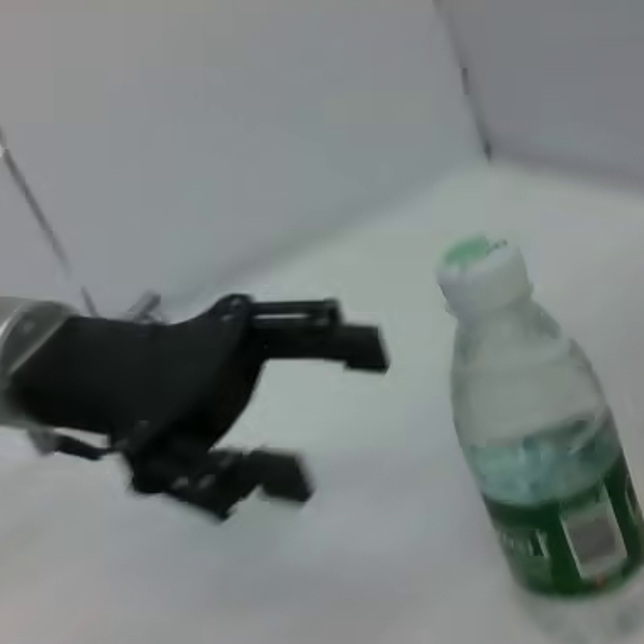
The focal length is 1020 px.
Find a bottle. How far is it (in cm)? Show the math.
Location: (536, 431)
Opposite edges: (469, 467), (610, 413)
Size in pixels = √((610 - 469)² + (467 - 413)²) = 151 px
Actual size ≈ 5.7 cm
Distance from the camera = focal length · actual size / size in pixels = 1020 · 5.7 / 151 = 38.5 cm
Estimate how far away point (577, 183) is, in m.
0.826
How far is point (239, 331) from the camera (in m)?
0.411
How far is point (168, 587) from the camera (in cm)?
54.8
